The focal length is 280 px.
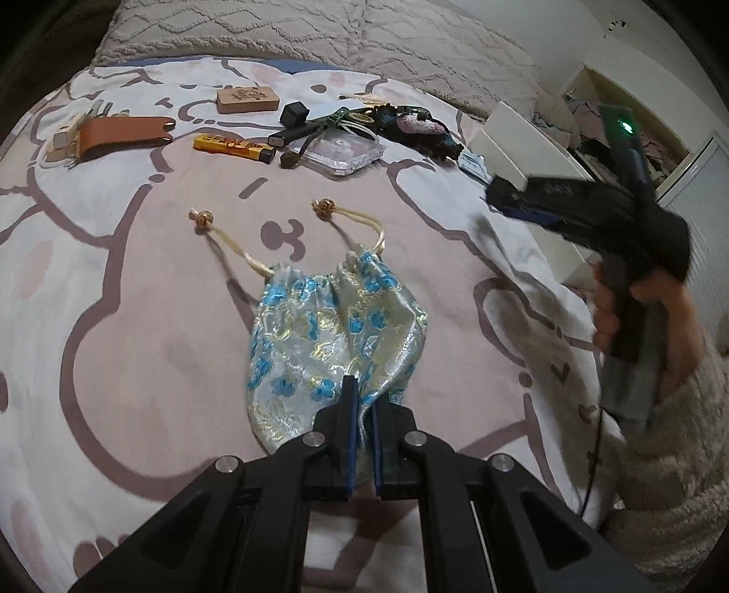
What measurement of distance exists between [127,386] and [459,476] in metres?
0.133

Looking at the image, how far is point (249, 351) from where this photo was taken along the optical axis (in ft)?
0.390

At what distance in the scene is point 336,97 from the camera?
1.056 feet

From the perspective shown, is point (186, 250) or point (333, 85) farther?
point (333, 85)

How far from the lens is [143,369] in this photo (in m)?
0.097

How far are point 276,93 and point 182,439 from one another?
1.416ft

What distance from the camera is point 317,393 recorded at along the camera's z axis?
106mm

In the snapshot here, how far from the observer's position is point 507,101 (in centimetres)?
60.9

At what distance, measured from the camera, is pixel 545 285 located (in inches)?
10.04

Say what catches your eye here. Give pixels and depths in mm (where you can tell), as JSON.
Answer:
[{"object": "wooden block", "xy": [248, 98], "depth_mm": 238}, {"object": "brown leather case", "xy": [123, 132]}, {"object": "clear plastic case", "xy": [341, 153]}, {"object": "yellow lighter", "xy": [231, 148], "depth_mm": 191}]

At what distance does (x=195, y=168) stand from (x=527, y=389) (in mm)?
302

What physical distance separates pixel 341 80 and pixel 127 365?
1.555 feet

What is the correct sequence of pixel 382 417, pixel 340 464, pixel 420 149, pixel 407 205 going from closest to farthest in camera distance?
1. pixel 340 464
2. pixel 382 417
3. pixel 407 205
4. pixel 420 149

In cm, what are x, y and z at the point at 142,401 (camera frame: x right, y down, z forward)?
(-9.6, 3.9, 9.0)

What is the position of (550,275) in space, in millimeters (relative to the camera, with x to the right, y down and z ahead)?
(227, -45, 278)

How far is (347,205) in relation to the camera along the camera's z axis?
0.657ft

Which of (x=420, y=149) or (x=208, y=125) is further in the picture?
(x=420, y=149)

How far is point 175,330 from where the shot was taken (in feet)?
0.369
